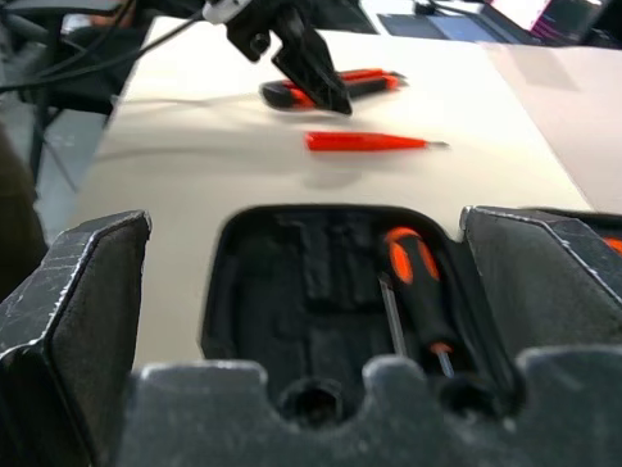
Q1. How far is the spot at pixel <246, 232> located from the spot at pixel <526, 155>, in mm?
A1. 272 millimetres.

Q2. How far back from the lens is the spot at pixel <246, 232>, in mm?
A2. 300 millimetres.

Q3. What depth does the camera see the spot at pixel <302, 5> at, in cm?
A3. 35.3 centimetres.

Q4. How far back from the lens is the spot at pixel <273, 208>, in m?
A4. 0.306 metres.

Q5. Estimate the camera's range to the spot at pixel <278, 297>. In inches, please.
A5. 11.0 inches.

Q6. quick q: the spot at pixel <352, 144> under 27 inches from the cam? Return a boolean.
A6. True

